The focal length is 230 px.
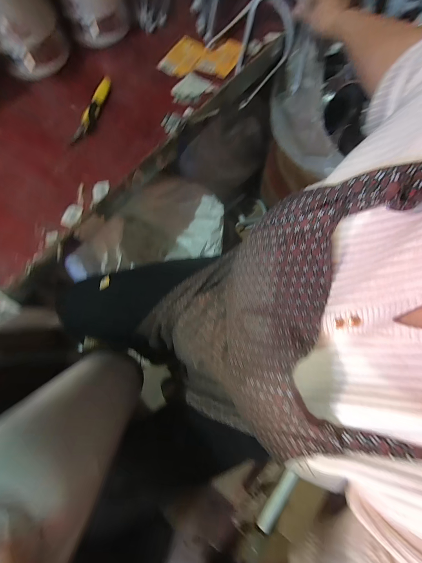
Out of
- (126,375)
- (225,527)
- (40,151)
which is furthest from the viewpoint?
(225,527)

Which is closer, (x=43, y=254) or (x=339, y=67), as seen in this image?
(x=43, y=254)

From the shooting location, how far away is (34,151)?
0.453 meters

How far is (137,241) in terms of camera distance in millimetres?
679

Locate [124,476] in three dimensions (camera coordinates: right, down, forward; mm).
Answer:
(-134, 303, 358)

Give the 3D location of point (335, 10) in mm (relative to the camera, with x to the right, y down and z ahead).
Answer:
(233, -505, 429)

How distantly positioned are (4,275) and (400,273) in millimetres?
526

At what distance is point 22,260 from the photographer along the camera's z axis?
1.290 feet

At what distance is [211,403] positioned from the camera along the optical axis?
0.398 meters

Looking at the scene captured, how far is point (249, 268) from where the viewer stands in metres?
0.271

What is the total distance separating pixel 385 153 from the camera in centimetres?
19.2

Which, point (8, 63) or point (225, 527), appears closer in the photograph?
point (8, 63)

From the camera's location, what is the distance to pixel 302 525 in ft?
2.253

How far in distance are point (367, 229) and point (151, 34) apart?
65.1cm

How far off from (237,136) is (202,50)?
0.330 meters

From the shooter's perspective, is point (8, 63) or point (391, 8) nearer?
point (8, 63)

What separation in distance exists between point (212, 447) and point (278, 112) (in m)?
0.785

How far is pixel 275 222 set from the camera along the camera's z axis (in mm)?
257

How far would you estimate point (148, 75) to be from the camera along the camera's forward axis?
1.607 ft

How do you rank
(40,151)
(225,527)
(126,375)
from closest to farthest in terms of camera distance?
(126,375) → (40,151) → (225,527)

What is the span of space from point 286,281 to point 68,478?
0.275 m

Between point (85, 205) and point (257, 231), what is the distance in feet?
1.065

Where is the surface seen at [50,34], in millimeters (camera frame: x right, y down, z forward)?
(-315, -483, 449)
